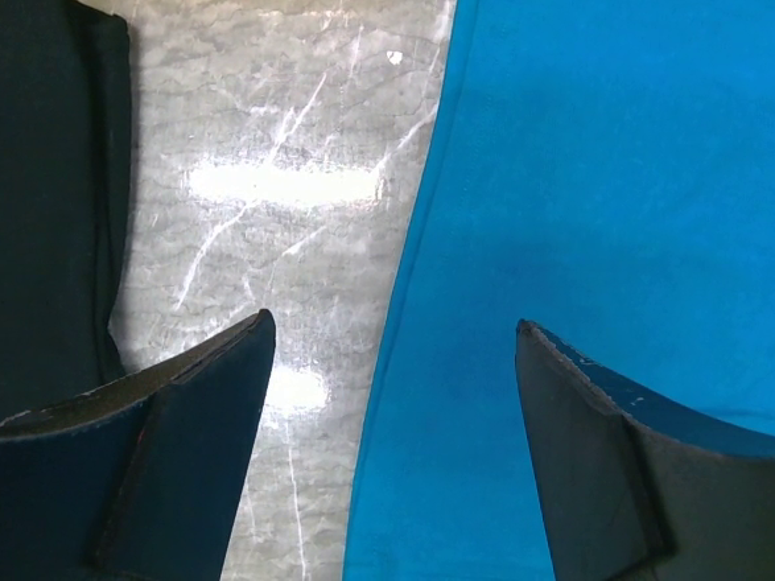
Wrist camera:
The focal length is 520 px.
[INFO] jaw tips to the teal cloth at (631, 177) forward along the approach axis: 4.6 in
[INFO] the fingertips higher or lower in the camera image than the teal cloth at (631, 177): lower
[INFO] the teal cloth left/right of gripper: right
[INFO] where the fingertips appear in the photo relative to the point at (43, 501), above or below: above
